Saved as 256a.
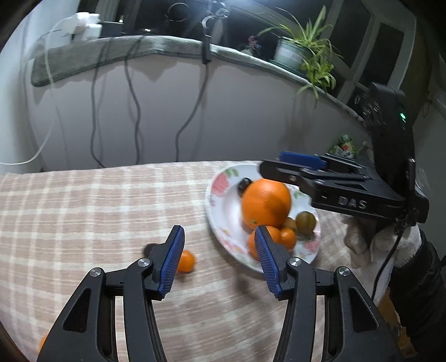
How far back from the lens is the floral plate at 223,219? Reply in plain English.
That's 20.4 cm.
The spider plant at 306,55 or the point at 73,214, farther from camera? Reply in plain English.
I'd go with the spider plant at 306,55.
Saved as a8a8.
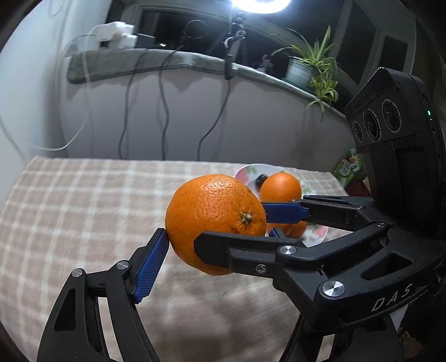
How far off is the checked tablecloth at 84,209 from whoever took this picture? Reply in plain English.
Somewhere near 17.6 cm.
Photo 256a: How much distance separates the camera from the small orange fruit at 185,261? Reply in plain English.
That's 15.9 cm.
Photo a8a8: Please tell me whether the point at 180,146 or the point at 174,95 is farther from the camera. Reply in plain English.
The point at 180,146 is more distant.
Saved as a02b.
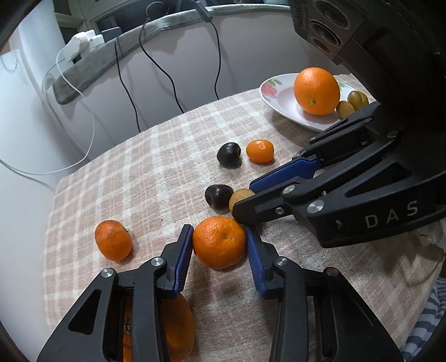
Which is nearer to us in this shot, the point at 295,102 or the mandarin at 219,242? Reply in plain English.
The mandarin at 219,242 is the nearer one.
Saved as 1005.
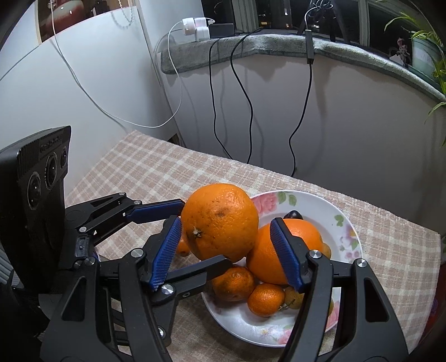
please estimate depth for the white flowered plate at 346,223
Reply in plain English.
Depth: 15.6 cm.
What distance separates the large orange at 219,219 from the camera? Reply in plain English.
The large orange at 219,219 sits about 12.0 cm away.
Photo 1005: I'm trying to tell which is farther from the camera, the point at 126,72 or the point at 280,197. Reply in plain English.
The point at 126,72 is the more distant one.
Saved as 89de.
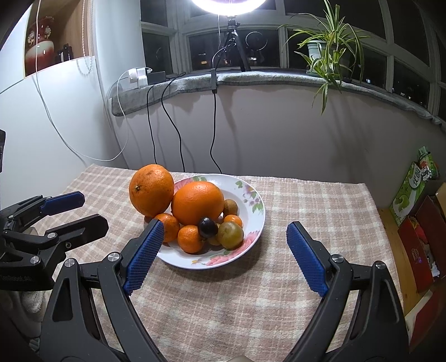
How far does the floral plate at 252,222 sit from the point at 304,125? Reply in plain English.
Around 33.5 cm, point to point.
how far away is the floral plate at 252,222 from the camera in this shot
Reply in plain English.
22.3 cm from the camera.
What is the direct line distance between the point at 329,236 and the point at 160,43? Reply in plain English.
The distance is about 128.0 cm.
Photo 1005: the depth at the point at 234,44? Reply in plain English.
It's about 28.6 cm away.
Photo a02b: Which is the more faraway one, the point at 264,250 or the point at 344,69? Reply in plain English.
The point at 344,69 is more distant.
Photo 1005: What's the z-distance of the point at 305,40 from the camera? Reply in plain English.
Approximately 21.2 cm.
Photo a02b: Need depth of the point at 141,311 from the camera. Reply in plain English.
It's roughly 4.5 cm from the lens.
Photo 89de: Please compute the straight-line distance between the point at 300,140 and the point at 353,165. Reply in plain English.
Estimated: 21.3 cm.
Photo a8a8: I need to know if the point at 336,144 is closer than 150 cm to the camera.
Yes.
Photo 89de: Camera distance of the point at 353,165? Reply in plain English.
Approximately 44.2 cm.
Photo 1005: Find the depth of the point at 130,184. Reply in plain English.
About 30.1 cm.
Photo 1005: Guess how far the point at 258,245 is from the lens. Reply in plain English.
The point at 258,245 sits about 13.6 cm away.
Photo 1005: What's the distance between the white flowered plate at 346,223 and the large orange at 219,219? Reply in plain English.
About 14.9 cm.
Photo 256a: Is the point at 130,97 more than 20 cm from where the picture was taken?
Yes.
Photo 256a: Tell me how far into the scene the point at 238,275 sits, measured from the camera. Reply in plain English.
Its depth is about 18.1 cm.
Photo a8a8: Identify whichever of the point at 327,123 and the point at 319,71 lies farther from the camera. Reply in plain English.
The point at 327,123 is further away.
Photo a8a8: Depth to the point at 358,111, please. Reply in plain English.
Estimated at 8.8 cm.
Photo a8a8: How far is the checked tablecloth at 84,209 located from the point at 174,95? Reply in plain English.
Estimated: 33.4 cm.
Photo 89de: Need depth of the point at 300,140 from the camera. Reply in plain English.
Its depth is about 44.9 cm.
